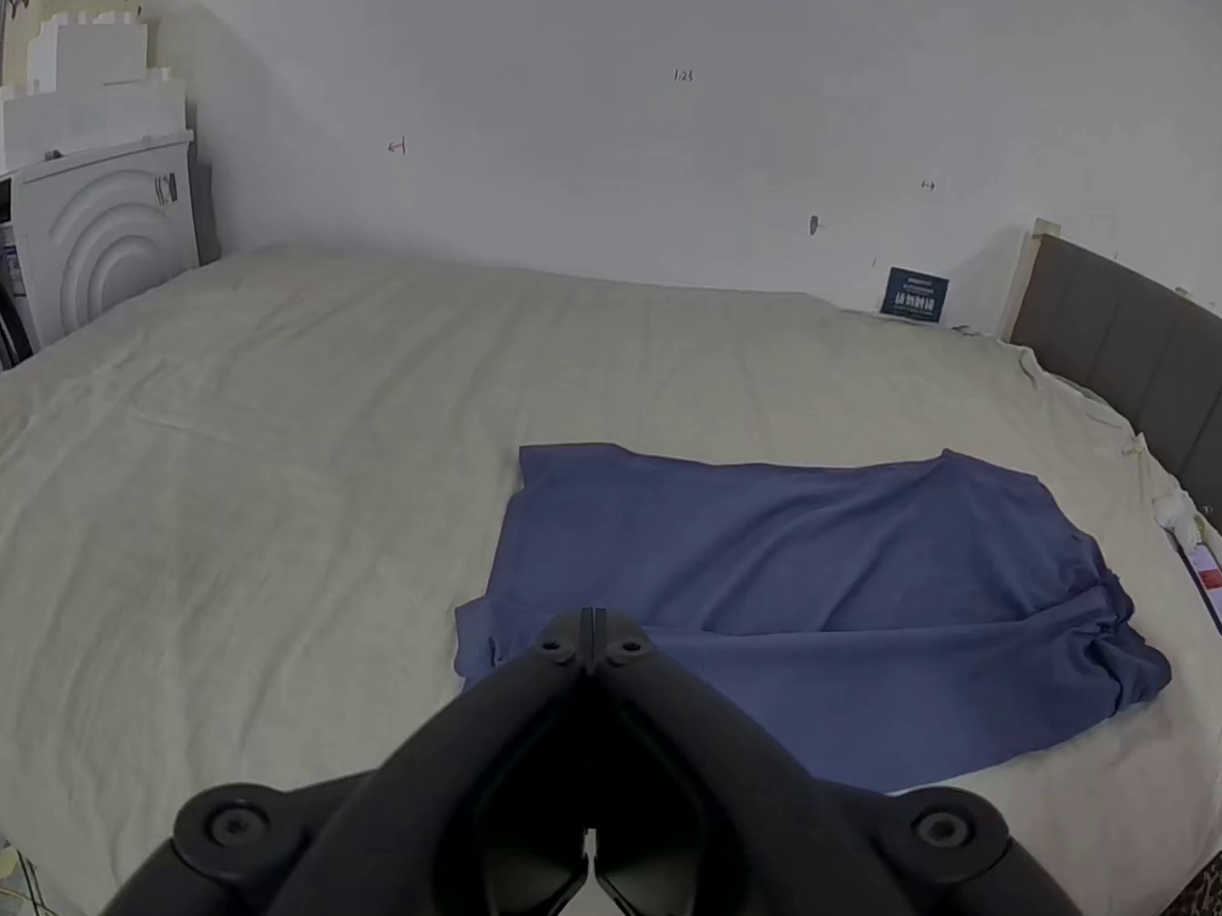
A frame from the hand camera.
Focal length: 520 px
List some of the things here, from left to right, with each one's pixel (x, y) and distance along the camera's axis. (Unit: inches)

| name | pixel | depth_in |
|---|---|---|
| blue cloth | [893, 626] | 13.3 |
| dark blue box | [914, 296] | 43.3 |

